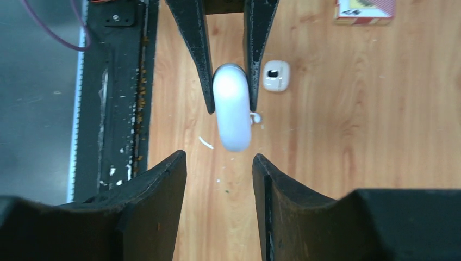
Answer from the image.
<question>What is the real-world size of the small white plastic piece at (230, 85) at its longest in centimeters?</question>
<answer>6.1</answer>
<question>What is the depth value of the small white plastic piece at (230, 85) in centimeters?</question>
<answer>14.4</answer>
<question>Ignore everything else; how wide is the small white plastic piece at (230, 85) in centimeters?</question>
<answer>2.2</answer>
